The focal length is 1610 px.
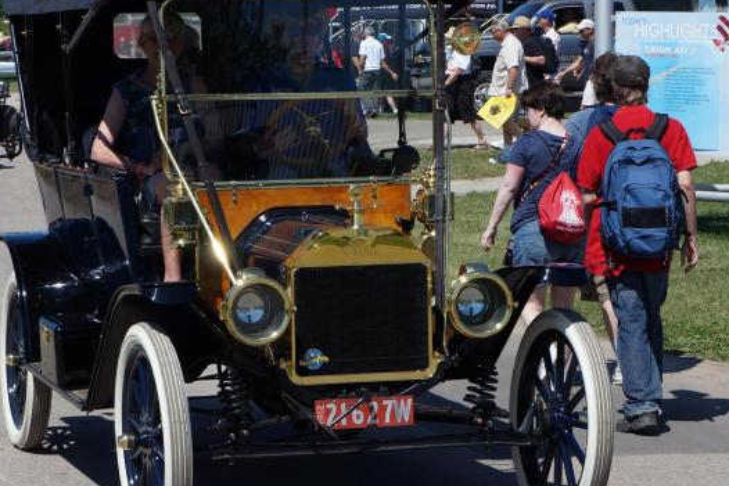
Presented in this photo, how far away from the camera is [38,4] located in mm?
7130

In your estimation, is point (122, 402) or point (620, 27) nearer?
point (122, 402)

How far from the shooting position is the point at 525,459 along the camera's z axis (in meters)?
6.19

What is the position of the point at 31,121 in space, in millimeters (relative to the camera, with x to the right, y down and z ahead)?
(-1687, -617, 8097)

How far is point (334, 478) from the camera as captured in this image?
6.91m

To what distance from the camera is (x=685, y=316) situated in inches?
413

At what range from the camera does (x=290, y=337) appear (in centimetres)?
568

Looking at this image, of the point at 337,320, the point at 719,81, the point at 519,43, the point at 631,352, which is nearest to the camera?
the point at 337,320

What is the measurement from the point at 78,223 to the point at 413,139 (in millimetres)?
1543

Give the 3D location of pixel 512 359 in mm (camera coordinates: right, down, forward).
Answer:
(879, 693, 9594)

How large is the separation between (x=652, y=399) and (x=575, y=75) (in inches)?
621

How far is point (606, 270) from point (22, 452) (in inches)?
112

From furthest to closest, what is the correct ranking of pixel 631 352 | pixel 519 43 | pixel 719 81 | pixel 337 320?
pixel 519 43 → pixel 719 81 → pixel 631 352 → pixel 337 320

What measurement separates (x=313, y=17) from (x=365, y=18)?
282 mm

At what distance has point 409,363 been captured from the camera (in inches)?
229

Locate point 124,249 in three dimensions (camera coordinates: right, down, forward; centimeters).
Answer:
(-97, 3, 644)

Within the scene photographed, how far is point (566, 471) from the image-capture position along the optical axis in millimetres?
5963

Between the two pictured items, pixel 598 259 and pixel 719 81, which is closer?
pixel 598 259

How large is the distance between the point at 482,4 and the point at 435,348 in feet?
77.7

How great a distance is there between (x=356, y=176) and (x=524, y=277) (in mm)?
828

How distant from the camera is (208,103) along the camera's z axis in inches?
249

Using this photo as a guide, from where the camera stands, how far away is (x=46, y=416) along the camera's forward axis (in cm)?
727

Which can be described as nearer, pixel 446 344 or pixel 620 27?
pixel 446 344
